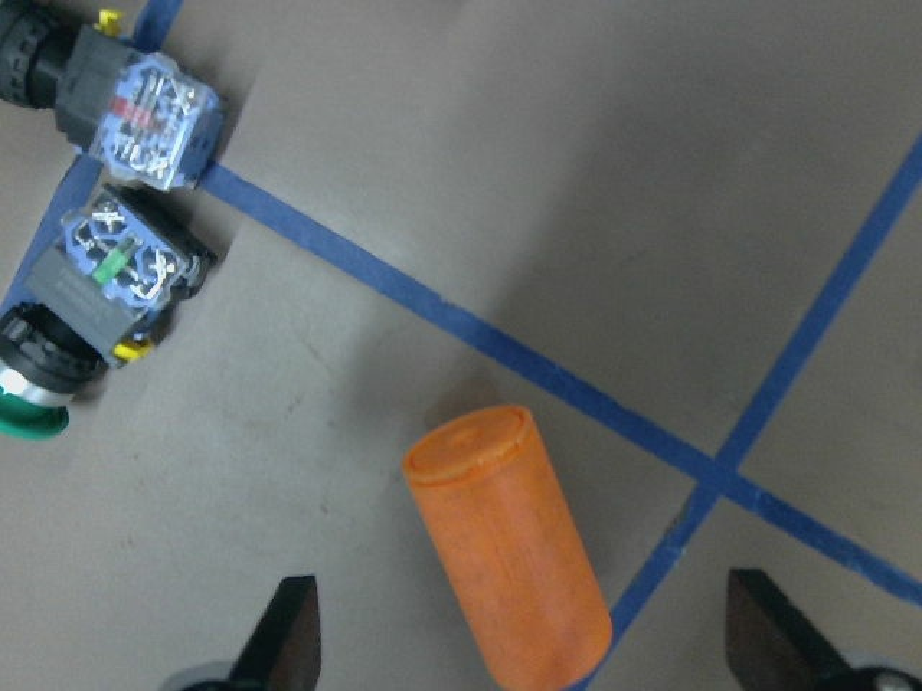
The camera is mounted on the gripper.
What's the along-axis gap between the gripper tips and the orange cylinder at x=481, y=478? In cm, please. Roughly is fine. 4 cm
